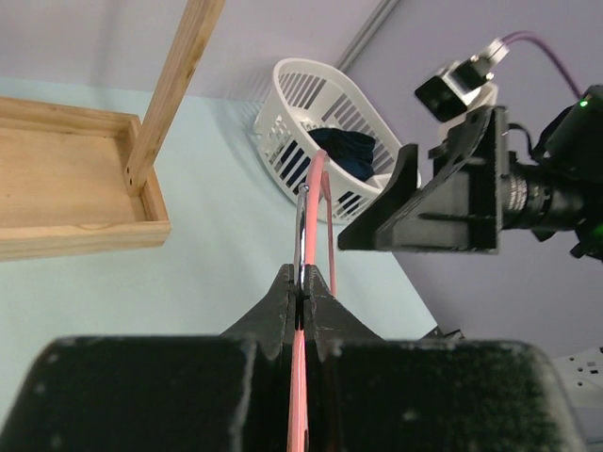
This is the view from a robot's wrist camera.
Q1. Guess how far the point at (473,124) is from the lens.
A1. 257 mm

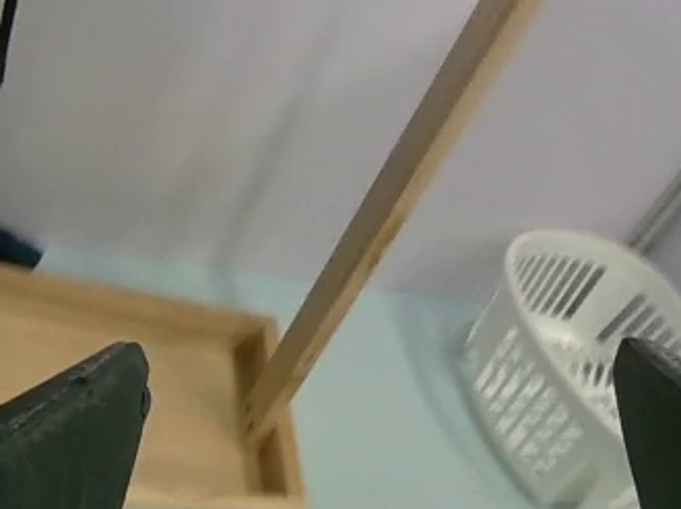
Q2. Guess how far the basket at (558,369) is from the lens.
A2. 809 mm

